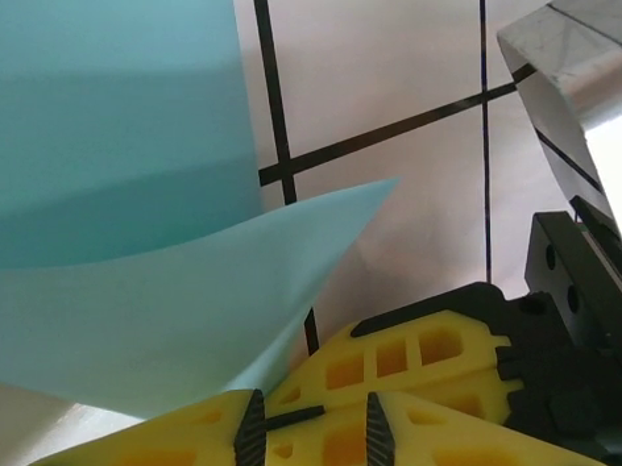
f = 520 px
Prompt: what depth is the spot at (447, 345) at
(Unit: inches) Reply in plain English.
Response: The z-distance from the camera to the spot at (447, 345) is 4.8 in.

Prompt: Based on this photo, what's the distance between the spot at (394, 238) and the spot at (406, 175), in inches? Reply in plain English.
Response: A straight line from the spot at (394, 238) to the spot at (406, 175) would be 0.8 in long.

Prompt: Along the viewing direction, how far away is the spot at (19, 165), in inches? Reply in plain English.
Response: The estimated depth of the spot at (19, 165) from the camera is 3.3 in.

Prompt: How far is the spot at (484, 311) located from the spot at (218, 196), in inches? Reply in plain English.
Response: The estimated distance from the spot at (218, 196) to the spot at (484, 311) is 2.6 in.

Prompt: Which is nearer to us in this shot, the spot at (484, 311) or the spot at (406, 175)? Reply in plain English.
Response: In the depth comparison of the spot at (484, 311) and the spot at (406, 175), the closer one is the spot at (484, 311).

